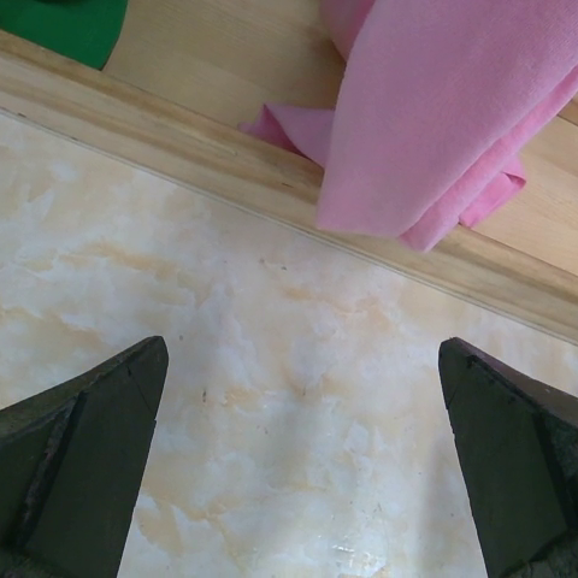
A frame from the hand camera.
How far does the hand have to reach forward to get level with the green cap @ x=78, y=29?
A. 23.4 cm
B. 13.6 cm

A

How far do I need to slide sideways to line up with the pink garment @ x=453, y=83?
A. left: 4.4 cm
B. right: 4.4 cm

B

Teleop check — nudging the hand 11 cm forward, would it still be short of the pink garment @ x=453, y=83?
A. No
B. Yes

A

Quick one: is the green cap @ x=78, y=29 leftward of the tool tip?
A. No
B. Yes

B

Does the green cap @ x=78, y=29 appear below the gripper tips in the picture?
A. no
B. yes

A

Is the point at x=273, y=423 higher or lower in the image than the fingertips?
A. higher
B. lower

B

